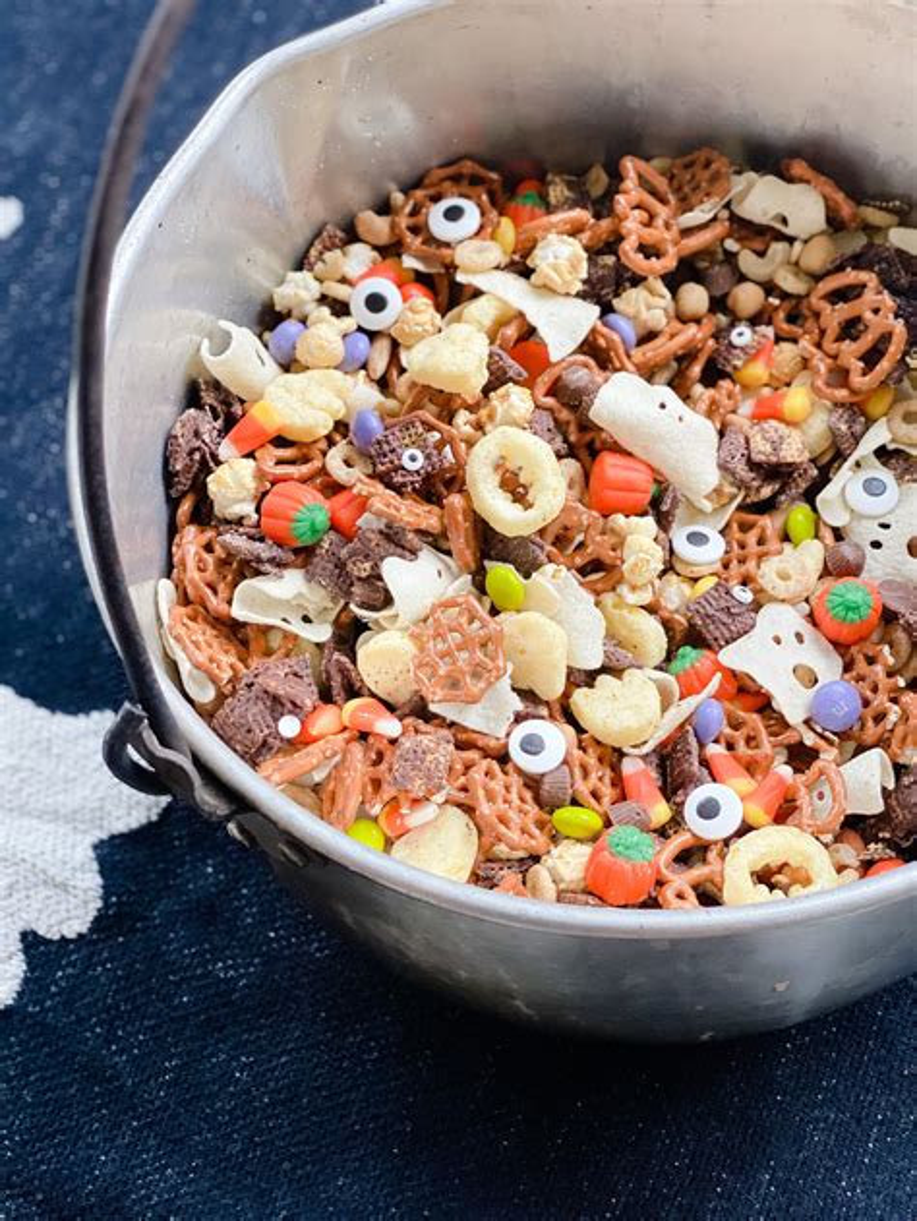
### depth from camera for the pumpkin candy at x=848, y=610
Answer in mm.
692 millimeters

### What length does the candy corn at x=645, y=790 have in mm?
21 millimeters

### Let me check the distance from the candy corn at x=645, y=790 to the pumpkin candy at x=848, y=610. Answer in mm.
76 millimeters

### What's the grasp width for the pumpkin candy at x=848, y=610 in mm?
19 millimeters

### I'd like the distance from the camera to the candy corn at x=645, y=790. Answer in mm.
674 millimeters

